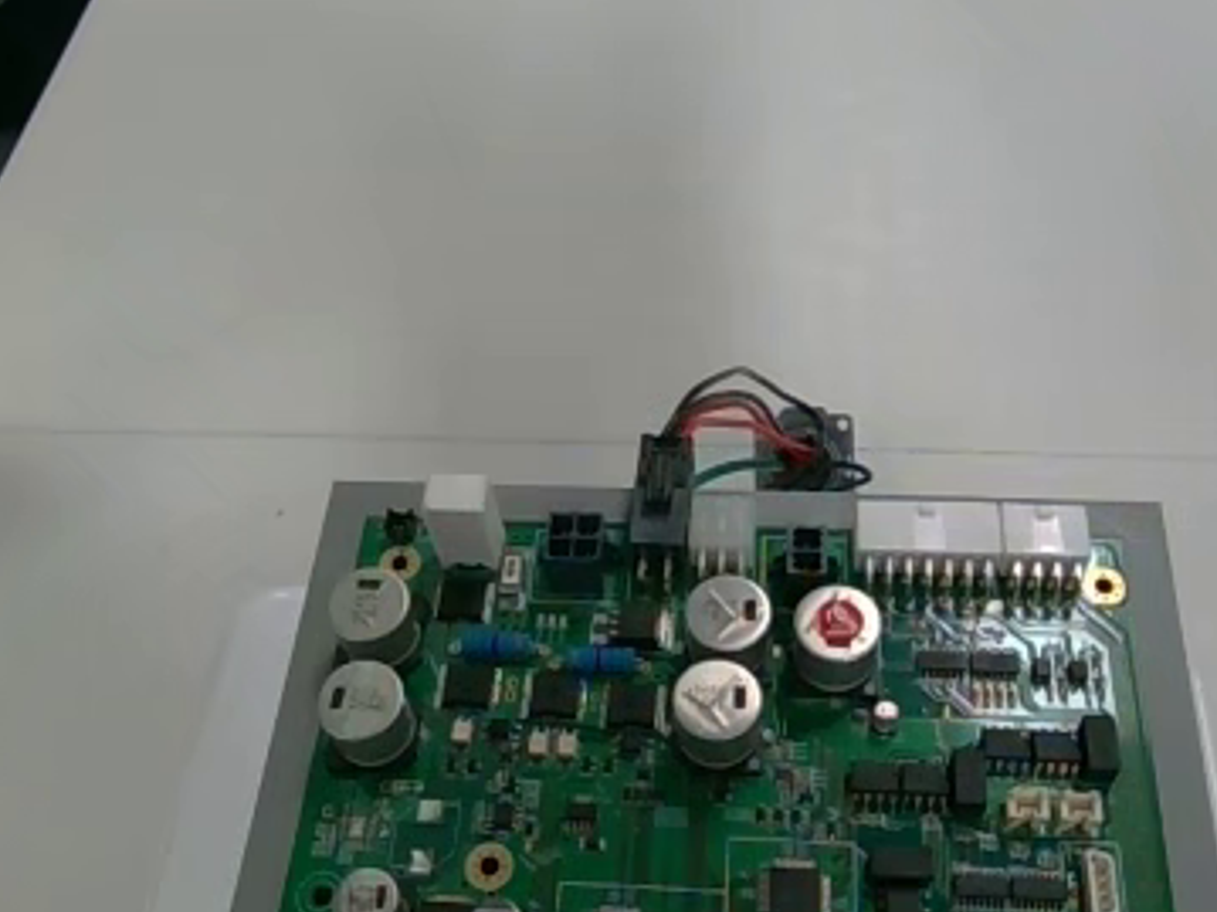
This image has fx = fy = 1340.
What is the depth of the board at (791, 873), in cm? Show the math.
True span ≈ 17.2 cm
Opposite edges: (294, 845), (1171, 896)
Apparent span = √((1171 - 294)² + (896 - 845)²) = 878 px
Distance from the camera = focal length × true span / apparent span = 1340 × 17.2 / 878 = 26.3 cm
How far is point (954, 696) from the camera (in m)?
0.278
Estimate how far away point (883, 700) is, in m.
0.279
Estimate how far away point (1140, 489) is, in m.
0.470
